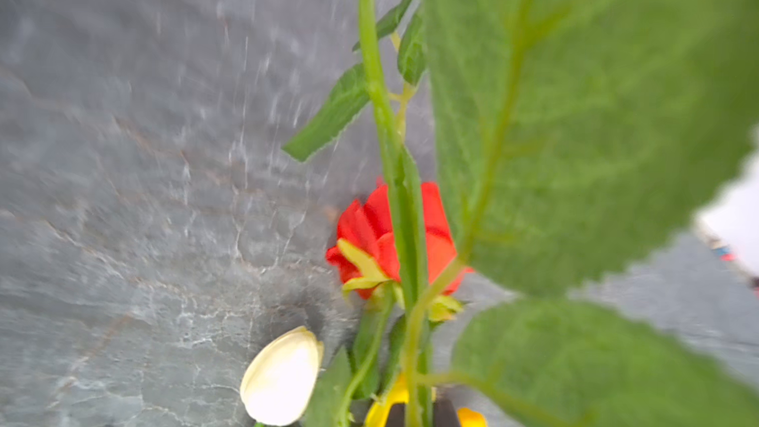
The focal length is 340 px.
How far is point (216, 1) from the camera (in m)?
0.197
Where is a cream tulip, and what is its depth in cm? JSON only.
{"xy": [281, 375], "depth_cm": 16.4}
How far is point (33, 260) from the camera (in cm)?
15.6
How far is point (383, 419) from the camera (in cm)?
18.4
